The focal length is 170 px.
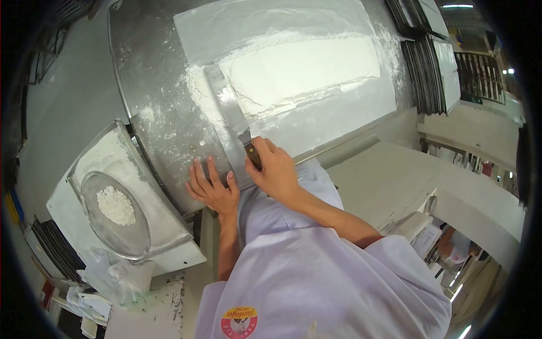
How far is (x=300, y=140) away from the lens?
0.42 m

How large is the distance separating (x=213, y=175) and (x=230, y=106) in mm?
146

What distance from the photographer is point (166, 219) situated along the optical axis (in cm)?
36.8

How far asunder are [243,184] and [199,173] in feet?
0.38

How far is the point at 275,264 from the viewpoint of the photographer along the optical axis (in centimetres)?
25.5

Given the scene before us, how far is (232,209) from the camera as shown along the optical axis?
39.8 cm

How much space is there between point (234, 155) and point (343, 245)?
29.0 cm

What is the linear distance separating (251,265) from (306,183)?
0.29 metres

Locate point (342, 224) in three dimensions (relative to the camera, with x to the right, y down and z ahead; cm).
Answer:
(14.8, 11.1, 29.8)

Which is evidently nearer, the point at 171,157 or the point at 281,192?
the point at 281,192

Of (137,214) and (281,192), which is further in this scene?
(137,214)

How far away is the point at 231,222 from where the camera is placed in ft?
1.31

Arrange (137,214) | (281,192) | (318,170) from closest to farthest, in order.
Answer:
(281,192)
(137,214)
(318,170)

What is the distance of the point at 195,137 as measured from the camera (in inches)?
14.05

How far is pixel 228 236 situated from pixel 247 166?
19.1 cm

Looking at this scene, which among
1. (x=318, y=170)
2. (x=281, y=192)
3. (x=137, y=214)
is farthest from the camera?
(x=318, y=170)

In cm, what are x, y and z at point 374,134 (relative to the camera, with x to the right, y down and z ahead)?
(90.8, -26.9, 122.6)

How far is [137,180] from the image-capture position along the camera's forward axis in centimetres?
32.6

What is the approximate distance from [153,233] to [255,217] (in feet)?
0.94

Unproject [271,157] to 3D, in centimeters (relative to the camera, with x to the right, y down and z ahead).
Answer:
(0.9, -1.6, 29.4)

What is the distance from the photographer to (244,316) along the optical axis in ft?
0.63

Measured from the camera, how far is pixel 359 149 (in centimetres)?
138.5

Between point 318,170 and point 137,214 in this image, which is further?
point 318,170
